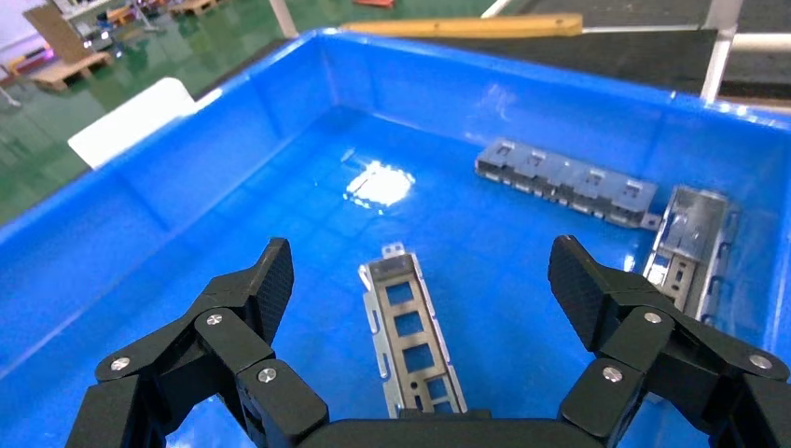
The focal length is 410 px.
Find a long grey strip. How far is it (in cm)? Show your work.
Location: (566, 181)
Edge pixels: (478, 155), (649, 208)
Size in pixels = √((649 − 478)² + (208 − 155)²) = 179 px
True size ≈ 11.9 cm
Depth = focal length × true size ÷ size in pixels = 410 × 11.9 ÷ 179 = 27.3 cm
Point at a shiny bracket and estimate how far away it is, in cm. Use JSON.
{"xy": [693, 243], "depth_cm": 22.2}
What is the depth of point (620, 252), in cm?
25.7
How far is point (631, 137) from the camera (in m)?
0.258
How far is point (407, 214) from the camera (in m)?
0.299
